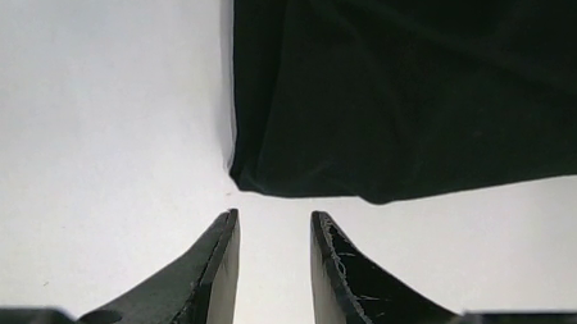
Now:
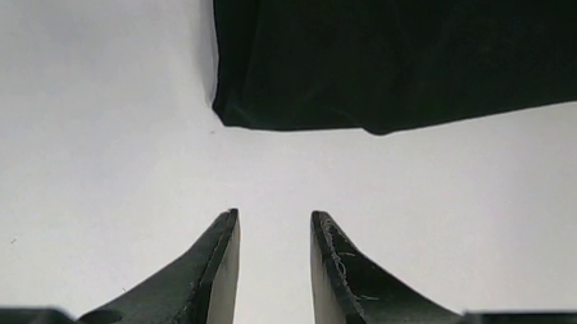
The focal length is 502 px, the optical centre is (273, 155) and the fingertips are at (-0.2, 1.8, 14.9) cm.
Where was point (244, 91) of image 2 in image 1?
[258, 163]
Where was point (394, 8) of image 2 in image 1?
[392, 100]
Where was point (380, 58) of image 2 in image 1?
[379, 140]
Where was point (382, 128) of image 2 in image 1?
[381, 198]
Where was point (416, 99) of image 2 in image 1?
[412, 176]
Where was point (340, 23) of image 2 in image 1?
[344, 112]
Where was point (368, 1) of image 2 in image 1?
[369, 95]
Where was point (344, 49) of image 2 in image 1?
[347, 133]
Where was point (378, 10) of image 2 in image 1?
[379, 102]
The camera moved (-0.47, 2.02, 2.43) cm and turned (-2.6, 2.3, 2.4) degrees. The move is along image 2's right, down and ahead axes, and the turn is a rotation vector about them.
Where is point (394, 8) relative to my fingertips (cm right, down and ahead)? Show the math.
Same point in image 1: (392, 100)
Lens distortion: small
Corrected for the turn = (392, 100) rotated by (2.6, -2.3, -2.4) degrees = (369, 73)
Parallax in y = 73 - 8 = 65 px
Pixels from centre = 73 - 155 = -82 px
Depth = (focal length × move down - pixels from centre × move ahead) / parallax = (502 × 2.02 - (-82) × 2.43) / 65 = (1014.04 - (-199.26)) / 65 = 1213.3 / 65 = 18.7 cm
Right of the camera = (x - centre x) × depth / focal length = (394 - 273) × 18.7 / 502 = 4.5 cm
Down from the camera = (y - centre y) × depth / focal length = (8 - 155) × 18.7 / 502 = -5.5 cm
Offset = (right, down, depth) - fingertips = (4.5, -5.5, 18.7) - (-0.2, 1.8, 14.9) = (4.7, -7.3, 3.8) cm
Would closing now pinch that exact spot? no
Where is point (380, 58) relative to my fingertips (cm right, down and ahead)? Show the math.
Same point in image 1: (379, 140)
Lens distortion: small
Corrected for the turn = (379, 140) rotated by (2.6, -2.3, -2.4) degrees = (357, 113)
Parallax in y = 113 - 58 = 55 px
Pixels from centre = 113 - 155 = -42 px
Depth = (focal length × move down - pixels from centre × move ahead) / parallax = (502 × 2.02 - (-42) × 2.43) / 55 = (1014.04 - (-102.06)) / 55 = 1116.1 / 55 = 20.3 cm
Right of the camera = (x - centre x) × depth / focal length = (380 - 273) × 20.3 / 502 = 4.3 cm
Down from the camera = (y - centre y) × depth / focal length = (58 - 155) × 20.3 / 502 = -3.9 cm
Offset = (right, down, depth) - fingertips = (4.3, -3.9, 20.3) - (-0.2, 1.8, 14.9) = (4.5, -5.7, 5.4) cm
Would closing now pinch that exact spot? no
